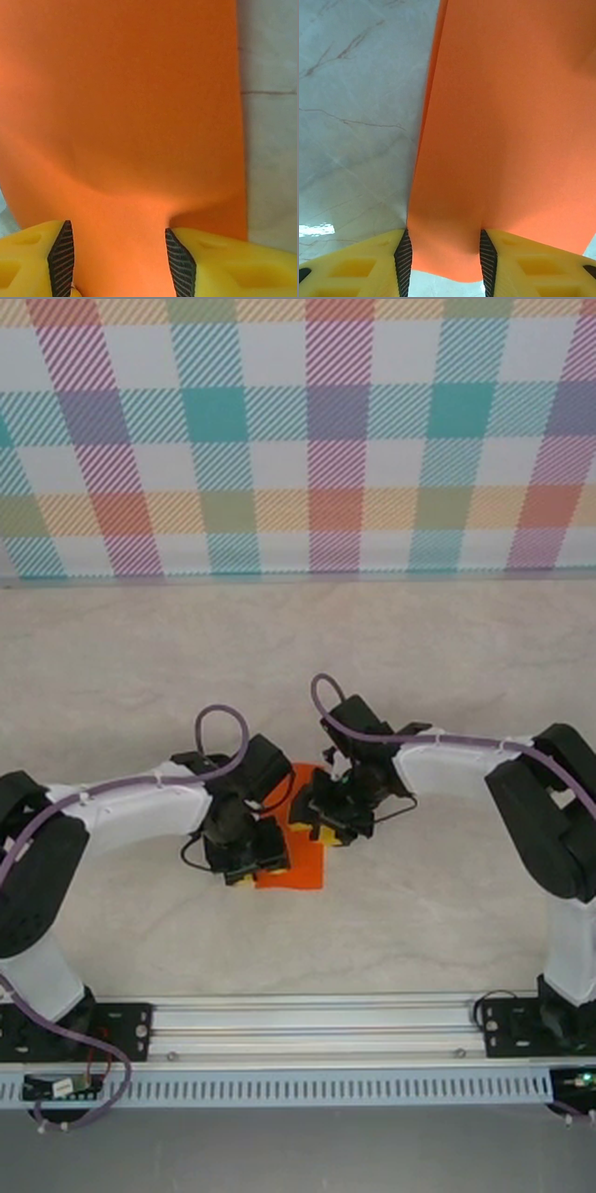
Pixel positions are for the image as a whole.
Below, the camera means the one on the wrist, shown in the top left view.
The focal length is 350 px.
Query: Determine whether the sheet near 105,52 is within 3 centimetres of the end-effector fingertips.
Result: No.
